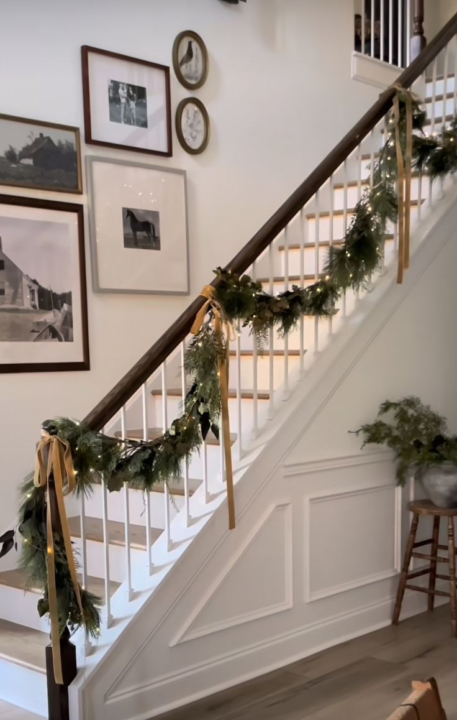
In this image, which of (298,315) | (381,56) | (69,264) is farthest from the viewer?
(381,56)

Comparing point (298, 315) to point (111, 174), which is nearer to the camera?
point (298, 315)

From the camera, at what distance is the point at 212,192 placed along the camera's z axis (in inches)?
177

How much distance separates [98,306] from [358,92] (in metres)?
2.73

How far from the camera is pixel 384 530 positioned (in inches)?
150

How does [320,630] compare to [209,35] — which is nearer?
[320,630]

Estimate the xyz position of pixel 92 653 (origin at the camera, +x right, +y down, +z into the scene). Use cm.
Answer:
(-48, 103, 266)

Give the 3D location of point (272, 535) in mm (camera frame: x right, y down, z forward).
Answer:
(190, 759, 3264)

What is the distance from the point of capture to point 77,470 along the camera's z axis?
2564mm

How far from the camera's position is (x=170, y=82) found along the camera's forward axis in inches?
167

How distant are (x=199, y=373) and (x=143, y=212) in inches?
62.3

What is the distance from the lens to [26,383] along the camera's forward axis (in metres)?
3.67

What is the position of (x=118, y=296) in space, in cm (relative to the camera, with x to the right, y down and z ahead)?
(-59, -34, 405)

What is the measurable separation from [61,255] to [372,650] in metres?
2.40

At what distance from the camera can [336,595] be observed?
140 inches

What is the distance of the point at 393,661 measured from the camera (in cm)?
327

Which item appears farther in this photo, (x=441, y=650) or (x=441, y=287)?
(x=441, y=287)

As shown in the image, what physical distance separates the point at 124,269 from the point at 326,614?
2023 mm

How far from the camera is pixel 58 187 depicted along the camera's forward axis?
375 cm

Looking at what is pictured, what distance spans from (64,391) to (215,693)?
163cm

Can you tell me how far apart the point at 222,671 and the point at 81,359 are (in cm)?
167

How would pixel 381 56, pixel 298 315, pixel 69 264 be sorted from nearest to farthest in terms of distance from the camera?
pixel 298 315
pixel 69 264
pixel 381 56

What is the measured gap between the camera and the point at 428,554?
4062 mm
